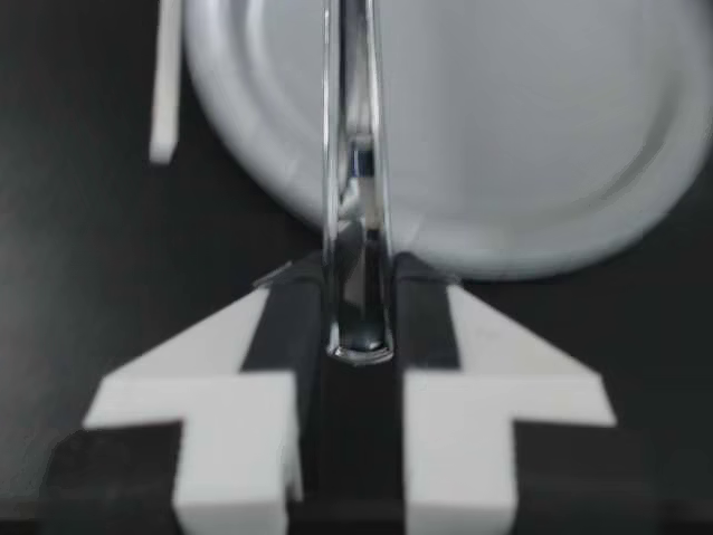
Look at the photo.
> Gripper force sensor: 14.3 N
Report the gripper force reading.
14.3 N
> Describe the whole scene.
A black and white gripper has a long, shiny metal object between its fingers. Behind it is a round, pale plate on a dark surface, with a thin white stick-like object to the left of the plate. The image is somewhat blurry.
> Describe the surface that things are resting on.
Things are resting on a dark, nearly black surface.
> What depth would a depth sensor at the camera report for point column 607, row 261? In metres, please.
About 0.318 meters
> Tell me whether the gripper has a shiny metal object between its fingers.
Yes, a shiny metal object is between the gripper's fingers.
